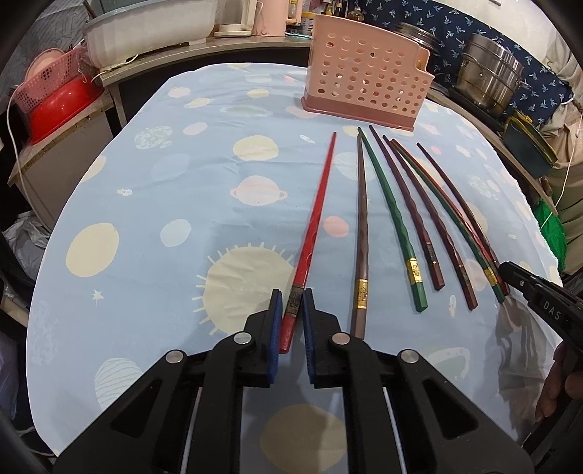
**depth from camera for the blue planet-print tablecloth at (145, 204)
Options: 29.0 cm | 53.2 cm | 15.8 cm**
15.8 cm

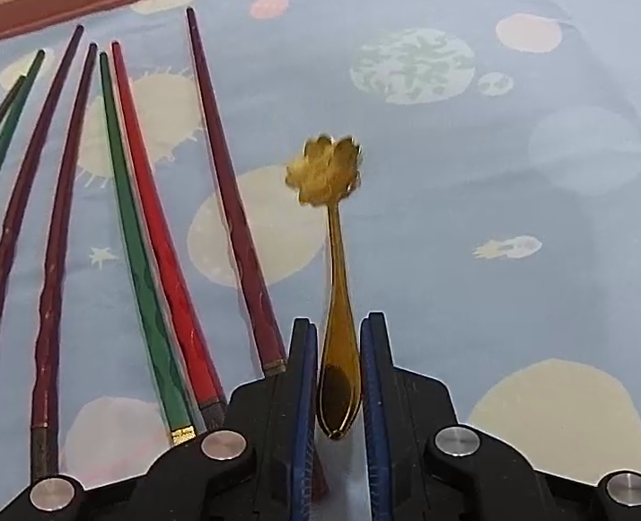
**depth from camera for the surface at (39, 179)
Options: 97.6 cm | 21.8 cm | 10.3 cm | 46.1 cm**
21.8 cm

